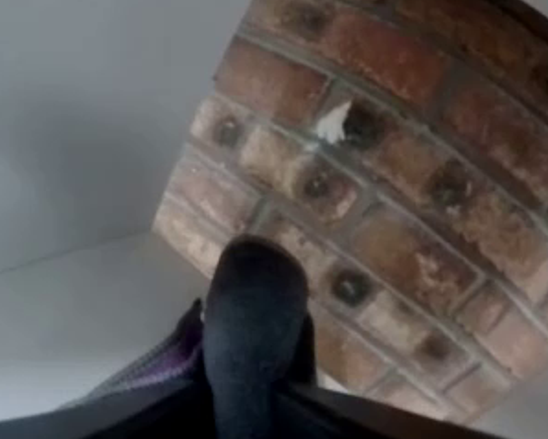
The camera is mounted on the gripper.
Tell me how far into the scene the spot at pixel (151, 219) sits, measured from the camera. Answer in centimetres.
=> 18.6
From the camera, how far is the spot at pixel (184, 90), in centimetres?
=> 14.3
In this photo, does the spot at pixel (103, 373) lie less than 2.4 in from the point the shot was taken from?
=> No.
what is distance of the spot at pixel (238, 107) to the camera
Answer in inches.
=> 9.6
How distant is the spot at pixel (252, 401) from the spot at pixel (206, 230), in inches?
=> 8.2
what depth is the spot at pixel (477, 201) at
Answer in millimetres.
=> 189
